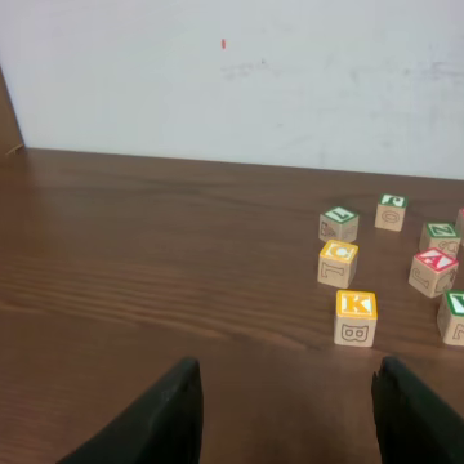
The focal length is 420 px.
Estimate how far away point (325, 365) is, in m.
0.307
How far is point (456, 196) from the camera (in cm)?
54.9
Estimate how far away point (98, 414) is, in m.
0.269
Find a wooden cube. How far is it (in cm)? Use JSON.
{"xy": [355, 321], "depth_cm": 31.0}
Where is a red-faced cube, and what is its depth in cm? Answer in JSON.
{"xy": [432, 275], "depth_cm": 36.1}
